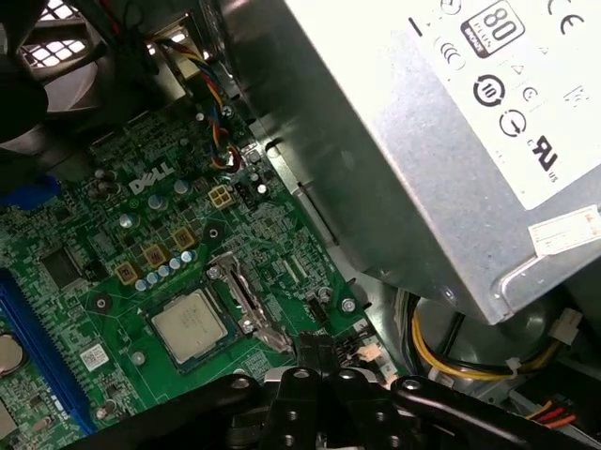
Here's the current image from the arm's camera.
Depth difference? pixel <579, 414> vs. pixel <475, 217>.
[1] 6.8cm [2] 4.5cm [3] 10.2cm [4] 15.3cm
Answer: [3]
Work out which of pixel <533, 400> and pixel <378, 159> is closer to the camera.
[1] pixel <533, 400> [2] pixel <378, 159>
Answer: [2]
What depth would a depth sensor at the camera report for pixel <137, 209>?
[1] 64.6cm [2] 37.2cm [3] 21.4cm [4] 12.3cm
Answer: [3]
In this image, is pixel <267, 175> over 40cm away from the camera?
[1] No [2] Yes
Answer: [1]
